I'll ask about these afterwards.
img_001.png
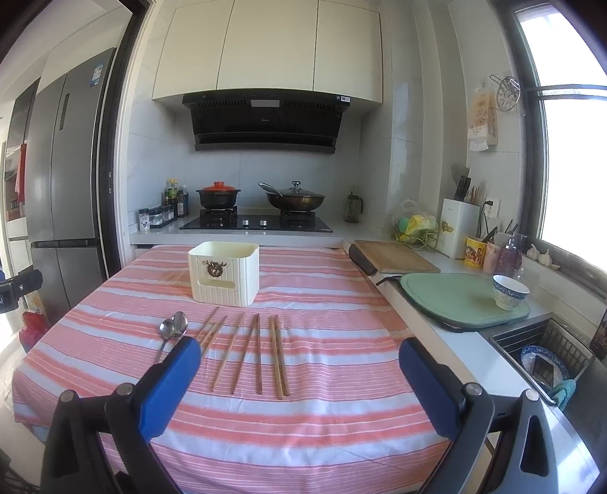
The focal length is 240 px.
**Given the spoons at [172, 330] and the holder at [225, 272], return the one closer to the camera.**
the spoons

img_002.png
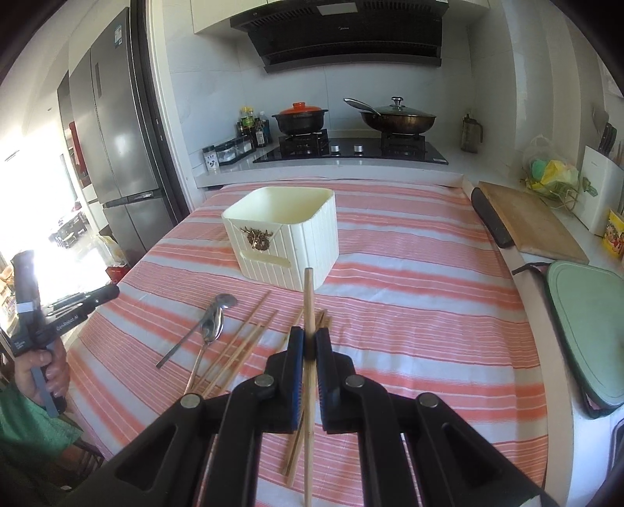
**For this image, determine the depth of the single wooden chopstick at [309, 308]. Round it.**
roughly 0.14 m

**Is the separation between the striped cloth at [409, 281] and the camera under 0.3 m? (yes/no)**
no

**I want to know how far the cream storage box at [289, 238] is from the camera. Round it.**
roughly 0.32 m

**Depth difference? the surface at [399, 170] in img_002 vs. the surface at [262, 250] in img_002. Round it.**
roughly 0.31 m

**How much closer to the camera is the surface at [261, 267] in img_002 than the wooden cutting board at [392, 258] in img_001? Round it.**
0.36 m

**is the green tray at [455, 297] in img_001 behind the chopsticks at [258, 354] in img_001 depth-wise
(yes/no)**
yes

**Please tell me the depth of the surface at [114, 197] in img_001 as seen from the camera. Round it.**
roughly 0.82 m

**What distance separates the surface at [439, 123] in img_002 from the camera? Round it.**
roughly 0.92 m

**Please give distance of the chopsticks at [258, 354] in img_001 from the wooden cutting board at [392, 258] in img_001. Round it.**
roughly 0.53 m

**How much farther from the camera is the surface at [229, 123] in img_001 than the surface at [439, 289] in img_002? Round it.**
0.89 m

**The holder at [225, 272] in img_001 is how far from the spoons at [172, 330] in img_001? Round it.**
roughly 0.18 m

